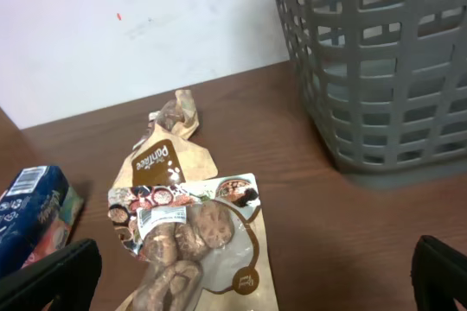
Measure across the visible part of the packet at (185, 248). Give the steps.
Real size ≈ 12.7 cm
Opposite edges: (131, 253), (265, 241)
Size in pixels = √((265 - 131)² + (253 - 241)²) = 135 px
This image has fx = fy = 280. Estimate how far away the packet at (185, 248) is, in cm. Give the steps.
Distance from the camera = focal length · real size / size in pixels = 280 · 12.7 / 135 = 26.3 cm
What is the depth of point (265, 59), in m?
0.60
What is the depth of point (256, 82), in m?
0.55
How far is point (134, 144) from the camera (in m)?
0.49
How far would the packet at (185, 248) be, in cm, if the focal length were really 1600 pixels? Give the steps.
Distance from the camera = focal length · real size / size in pixels = 1600 · 12.7 / 135 = 150.5 cm
